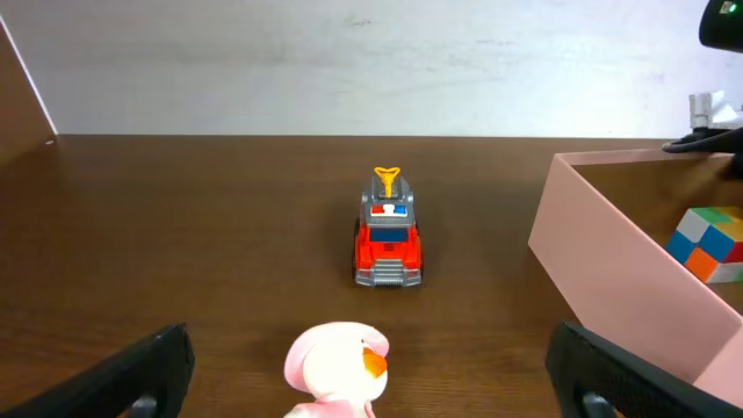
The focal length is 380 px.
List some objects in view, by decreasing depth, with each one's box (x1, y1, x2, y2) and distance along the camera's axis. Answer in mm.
1. colorful puzzle cube: [666, 207, 743, 283]; 330 mm
2. red toy truck: [353, 167, 424, 287]; 325 mm
3. pink box: [529, 150, 743, 408]; 281 mm
4. pink plush toy: [284, 323, 389, 418]; 229 mm

